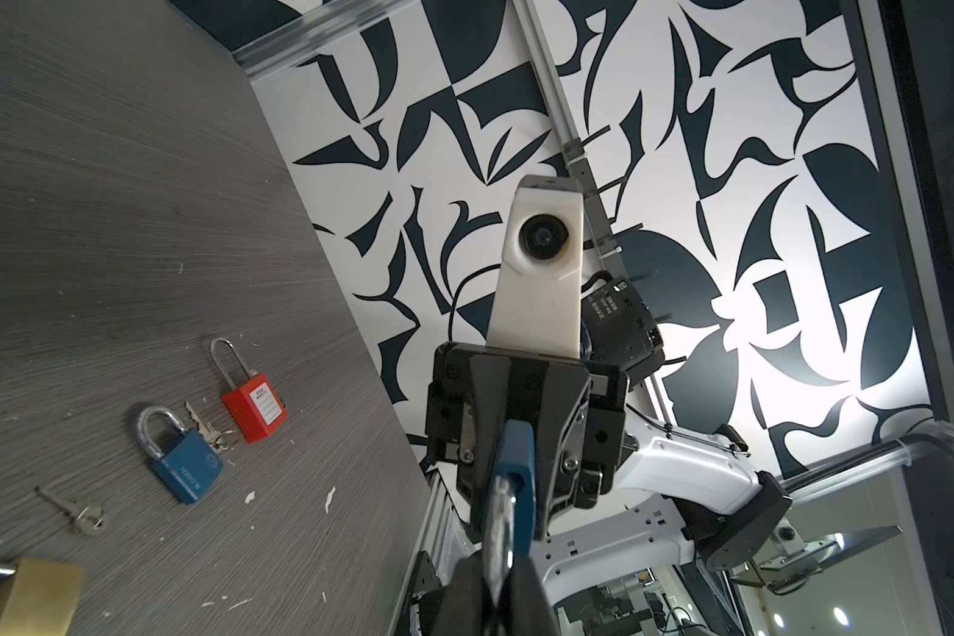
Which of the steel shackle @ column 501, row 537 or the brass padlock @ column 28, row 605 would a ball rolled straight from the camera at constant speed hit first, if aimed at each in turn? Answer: The steel shackle
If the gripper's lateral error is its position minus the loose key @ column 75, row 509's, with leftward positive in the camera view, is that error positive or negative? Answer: Negative
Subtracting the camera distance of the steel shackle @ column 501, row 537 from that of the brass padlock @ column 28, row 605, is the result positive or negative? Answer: Positive
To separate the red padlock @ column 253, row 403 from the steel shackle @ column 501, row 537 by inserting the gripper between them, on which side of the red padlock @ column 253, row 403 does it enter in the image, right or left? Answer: Right
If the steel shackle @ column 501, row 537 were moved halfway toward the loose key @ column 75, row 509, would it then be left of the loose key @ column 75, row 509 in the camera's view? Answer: No
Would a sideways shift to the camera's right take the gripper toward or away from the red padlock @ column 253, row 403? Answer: Away from
